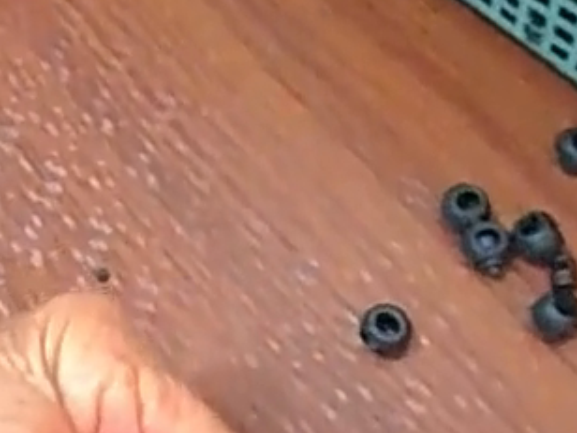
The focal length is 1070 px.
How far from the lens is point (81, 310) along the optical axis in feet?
0.78

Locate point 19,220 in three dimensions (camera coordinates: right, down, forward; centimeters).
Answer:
(-9.0, 0.1, 35.3)

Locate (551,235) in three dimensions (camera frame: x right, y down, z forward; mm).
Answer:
(82, 6, 338)

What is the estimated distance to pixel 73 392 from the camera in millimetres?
228

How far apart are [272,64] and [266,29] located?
1.7 centimetres

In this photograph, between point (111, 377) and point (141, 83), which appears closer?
point (111, 377)

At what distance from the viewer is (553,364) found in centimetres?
33.9

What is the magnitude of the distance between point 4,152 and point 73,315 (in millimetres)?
144

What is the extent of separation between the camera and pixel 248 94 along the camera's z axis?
1.240 feet

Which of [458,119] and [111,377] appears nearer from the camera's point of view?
[111,377]

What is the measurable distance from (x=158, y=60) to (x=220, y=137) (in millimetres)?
41

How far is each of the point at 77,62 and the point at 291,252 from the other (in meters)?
0.10

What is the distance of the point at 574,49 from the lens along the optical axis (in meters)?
0.35

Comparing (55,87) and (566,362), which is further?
(55,87)

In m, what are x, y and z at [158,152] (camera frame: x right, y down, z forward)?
(-0.045, -0.022, 0.364)

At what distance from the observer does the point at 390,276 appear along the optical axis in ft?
1.14

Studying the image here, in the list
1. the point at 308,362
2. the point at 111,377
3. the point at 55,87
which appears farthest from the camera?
the point at 55,87

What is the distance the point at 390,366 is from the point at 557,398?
0.05 m

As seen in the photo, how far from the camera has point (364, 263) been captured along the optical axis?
350 millimetres

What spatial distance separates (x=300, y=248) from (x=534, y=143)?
8.6 centimetres

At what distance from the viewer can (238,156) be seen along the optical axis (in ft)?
1.20

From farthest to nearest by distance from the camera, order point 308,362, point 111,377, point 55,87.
1. point 55,87
2. point 308,362
3. point 111,377

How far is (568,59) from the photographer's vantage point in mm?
359
